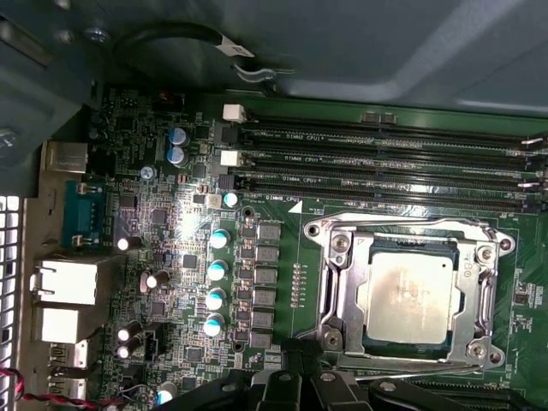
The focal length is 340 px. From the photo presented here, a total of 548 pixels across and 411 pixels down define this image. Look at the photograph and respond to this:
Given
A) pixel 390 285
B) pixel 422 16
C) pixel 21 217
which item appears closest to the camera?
pixel 422 16

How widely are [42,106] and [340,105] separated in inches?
4.76

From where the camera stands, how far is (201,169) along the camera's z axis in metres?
0.163

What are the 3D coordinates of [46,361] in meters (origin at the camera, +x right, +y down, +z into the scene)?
(-0.100, 0.067, 0.148)

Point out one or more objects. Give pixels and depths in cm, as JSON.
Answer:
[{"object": "closed silver metal cpu cover", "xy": [338, 290], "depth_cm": 16.0}, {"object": "square silver-grey cpu", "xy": [409, 297], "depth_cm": 15.7}]

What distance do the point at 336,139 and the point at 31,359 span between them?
0.163 m

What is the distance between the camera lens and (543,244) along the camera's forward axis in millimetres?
165

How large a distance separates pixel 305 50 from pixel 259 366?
14.3 centimetres

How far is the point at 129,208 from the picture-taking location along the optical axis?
0.164 metres

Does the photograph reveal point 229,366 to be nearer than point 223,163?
No

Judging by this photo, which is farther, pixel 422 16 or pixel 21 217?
pixel 21 217

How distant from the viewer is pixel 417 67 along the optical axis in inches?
5.02

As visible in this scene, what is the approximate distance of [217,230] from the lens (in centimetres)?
16.0

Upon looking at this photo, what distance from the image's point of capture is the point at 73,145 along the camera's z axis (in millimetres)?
139

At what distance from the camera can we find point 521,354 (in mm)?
166

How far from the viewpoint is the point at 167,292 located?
16.5 centimetres

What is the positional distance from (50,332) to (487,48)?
191 millimetres

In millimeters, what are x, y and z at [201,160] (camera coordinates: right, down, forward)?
(-34, -24, 164)
